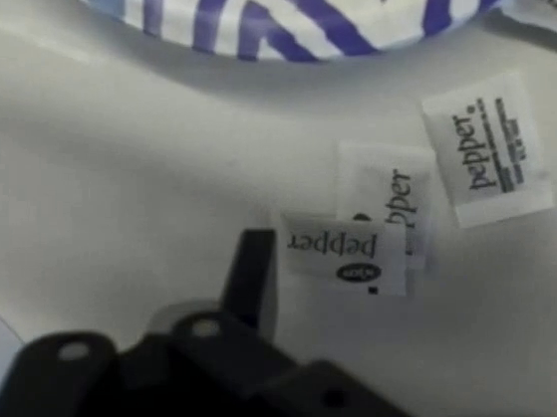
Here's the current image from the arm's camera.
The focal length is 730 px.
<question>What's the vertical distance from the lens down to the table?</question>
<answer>17.7 centimeters</answer>
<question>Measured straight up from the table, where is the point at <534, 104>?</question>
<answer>0.0 centimeters</answer>
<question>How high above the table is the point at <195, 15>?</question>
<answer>3.7 centimeters</answer>
